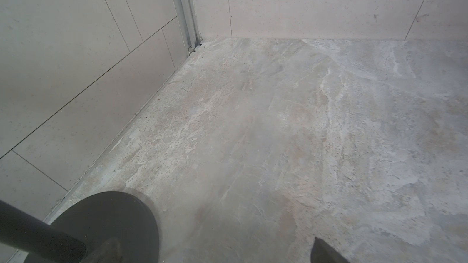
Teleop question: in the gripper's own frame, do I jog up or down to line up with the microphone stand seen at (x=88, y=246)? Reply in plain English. For pointing at the microphone stand seen at (x=88, y=246), the required vertical shift in gripper coordinates is down.
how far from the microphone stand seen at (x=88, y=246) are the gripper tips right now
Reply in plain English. Straight-line range from the fingertips to the microphone stand seen at (x=88, y=246): 12.8 cm.
